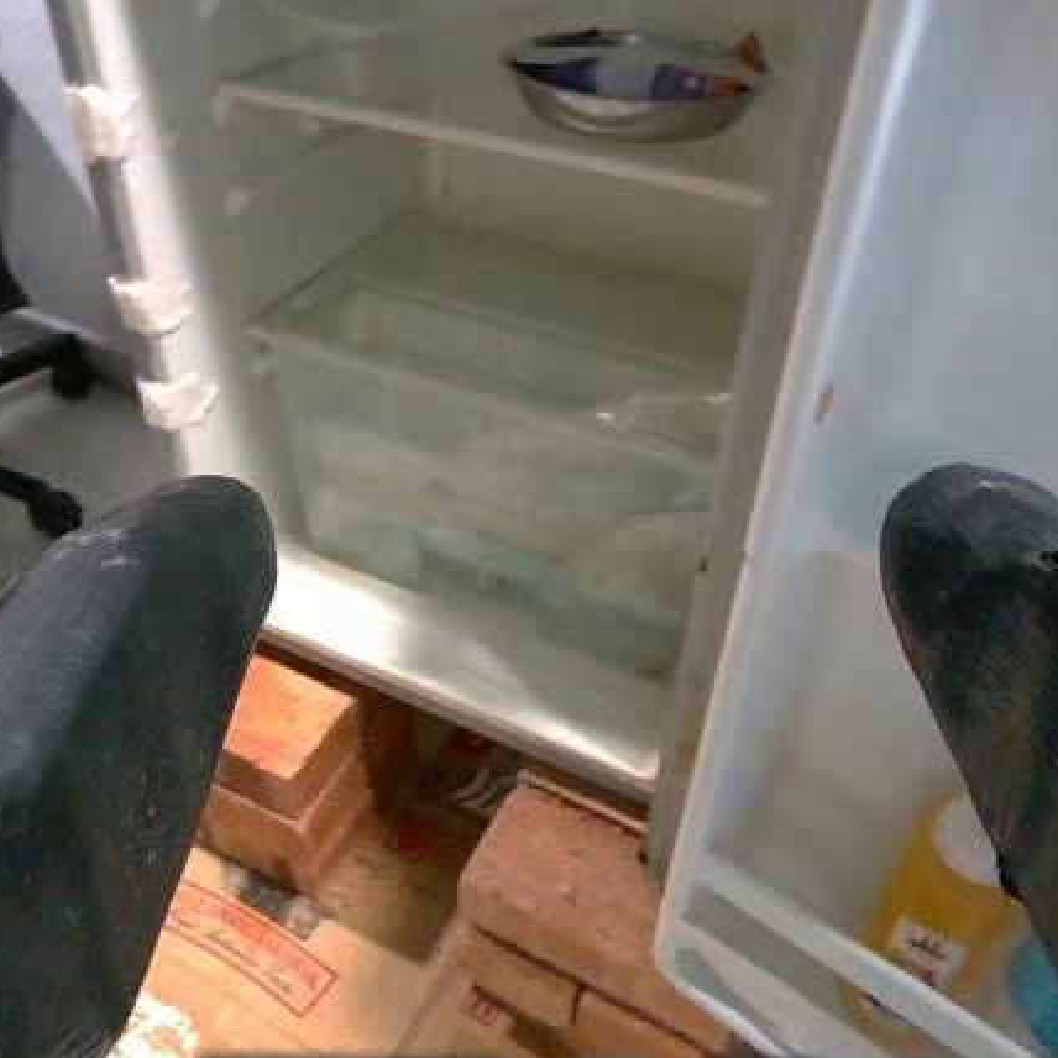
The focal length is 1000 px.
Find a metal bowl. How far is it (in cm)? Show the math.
Position in the image: (629, 82)
Edge pixels: (515, 85), (762, 85)
Apparent size = 762 − 515 = 247 px
Physical size ≈ 14.4 cm
Distance = focal length × physical size / apparent size = 1000 × 14.4 / 247 = 58.3 cm
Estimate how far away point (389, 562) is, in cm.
83.9
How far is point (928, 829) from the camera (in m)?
0.459
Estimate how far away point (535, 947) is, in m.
0.709
